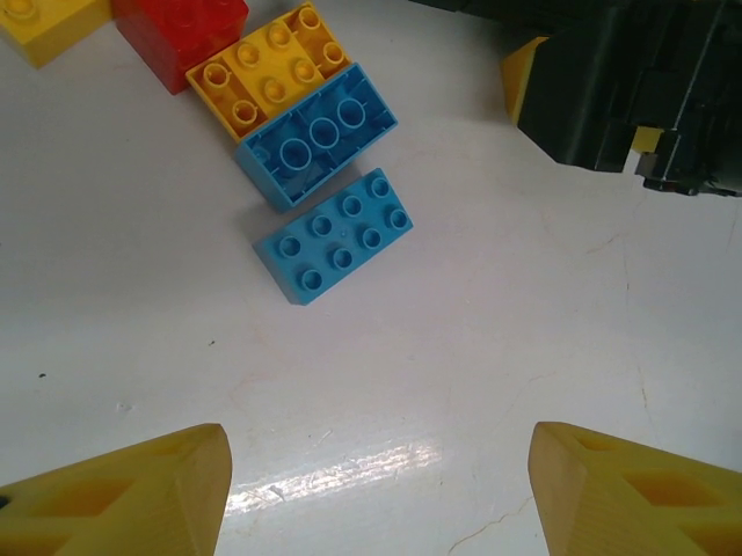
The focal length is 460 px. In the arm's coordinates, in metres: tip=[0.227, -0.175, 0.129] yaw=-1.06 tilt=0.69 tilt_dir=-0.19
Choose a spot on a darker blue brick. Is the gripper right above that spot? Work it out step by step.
Darker blue brick: at (315, 138)
Going straight down, the gripper lands at: (255, 374)
Error right in the picture ~ 0.020 m
Error up in the picture ~ 0.100 m
Picture right, in the arm's axes = (cos(yaw), sin(yaw)) = (cos(-1.06), sin(-1.06)) = (0.489, -0.872)
Picture up, in the arm's axes = (-sin(yaw), cos(yaw)) = (0.872, 0.489)
Move = error right * picture right + error up * picture up = 0.020 * (0.489, -0.872) + 0.100 * (0.872, 0.489) = (0.097, 0.031) m
Target = tip + move = (0.227, -0.175) + (0.097, 0.031) = (0.324, -0.144) m
Length of the move = sqrt(0.097**2 + 0.031**2) = 0.102 m
Lined up (within 0.02 m)? 0.102 >= 0.02, so no
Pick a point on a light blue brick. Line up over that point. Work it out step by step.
Light blue brick: at (337, 235)
Going straight down, the gripper lands at: (255, 374)
Error right in the picture ~ 0.030 m
Error up in the picture ~ 0.059 m
Picture right, in the arm's axes = (cos(yaw), sin(yaw)) = (cos(-1.06), sin(-1.06)) = (0.489, -0.872)
Picture up, in the arm's axes = (-sin(yaw), cos(yaw)) = (0.872, 0.489)
Move = error right * picture right + error up * picture up = 0.030 * (0.489, -0.872) + 0.059 * (0.872, 0.489) = (0.066, 0.003) m
Target = tip + move = (0.227, -0.175) + (0.066, 0.003) = (0.293, -0.172) m
Length of the move = sqrt(0.066**2 + 0.003**2) = 0.066 m
Lined up already (within 0.02 m)? 0.066 >= 0.02, so no
